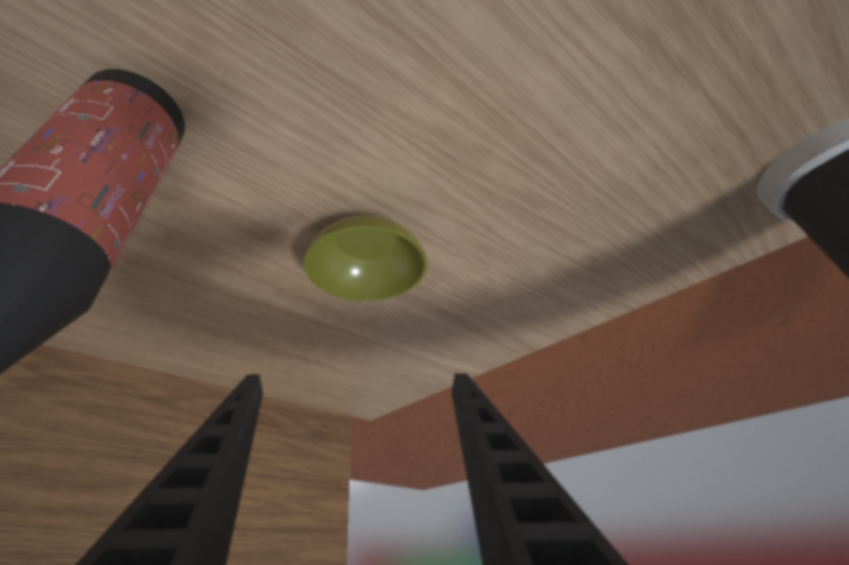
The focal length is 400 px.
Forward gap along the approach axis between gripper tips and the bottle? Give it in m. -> 0.057
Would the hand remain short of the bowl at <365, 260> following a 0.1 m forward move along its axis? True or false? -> true
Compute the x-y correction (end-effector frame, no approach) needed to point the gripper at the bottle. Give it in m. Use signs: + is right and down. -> [-0.131, -0.016]
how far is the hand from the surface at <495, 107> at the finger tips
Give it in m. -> 0.211
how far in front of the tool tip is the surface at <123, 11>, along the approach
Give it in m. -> 0.170
